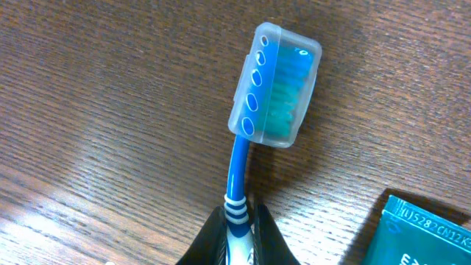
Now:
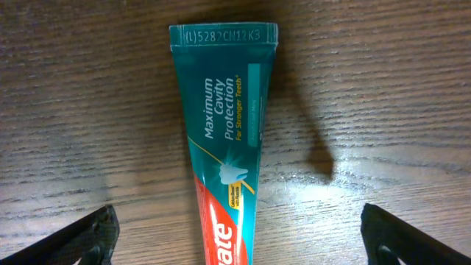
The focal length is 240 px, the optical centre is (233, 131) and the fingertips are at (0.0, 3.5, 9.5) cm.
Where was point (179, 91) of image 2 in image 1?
[373, 250]
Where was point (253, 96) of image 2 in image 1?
out of view
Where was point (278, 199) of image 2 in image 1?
out of view
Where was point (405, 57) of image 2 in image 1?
out of view
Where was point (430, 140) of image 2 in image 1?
out of view
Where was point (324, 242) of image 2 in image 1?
out of view
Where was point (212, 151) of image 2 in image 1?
out of view
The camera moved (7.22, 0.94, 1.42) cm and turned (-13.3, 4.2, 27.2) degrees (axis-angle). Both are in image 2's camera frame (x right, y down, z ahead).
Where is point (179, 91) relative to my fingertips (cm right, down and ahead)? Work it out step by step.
In image 1: (373, 250)
Lens distortion: small
With the camera's turn undone = (373, 250) rotated by (13.3, -4.2, -27.2) degrees = (367, 121)
Parallax in x = 367 - 179 = 188 px
Pixels from centre = 367 - 233 = 134 px
Depth = (focal length * move right - pixels from centre * move ahead) / parallax = (240 * 7.22 - 134 * 1.42) / 188 = (1732.8 - 190.28) / 188 = 1542.52 / 188 = 8.2 cm
Right of the camera = (x - centre x) * depth / focal length = (179 - 233) * 8.2 / 240 = -1.8 cm
Down from the camera = (y - centre y) * depth / focal length = (91 - 131) * 8.2 / 240 = -1.4 cm
Offset = (right, down, depth) - fingertips = (-1.8, -1.4, 8.2) - (0.0, 3.5, 9.5) = (-1.8, -4.9, -1.3) cm
Would closing now pinch that exact spot? no
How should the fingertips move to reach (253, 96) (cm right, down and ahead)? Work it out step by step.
In image 1: out of view, so can't triangulate
Depth by eye ~ 7.8 cm
Right of the camera = (x - centre x) * depth / focal length = (253 - 233) * 7.8 / 240 = 0.7 cm
Down from the camera = (y - centre y) * depth / focal length = (96 - 131) * 7.8 / 240 = -1.1 cm
Offset = (right, down, depth) - fingertips = (0.7, -1.1, 7.8) - (0.0, 3.5, 9.5) = (0.7, -4.6, -1.7) cm
Would closing now pinch that exact spot? no
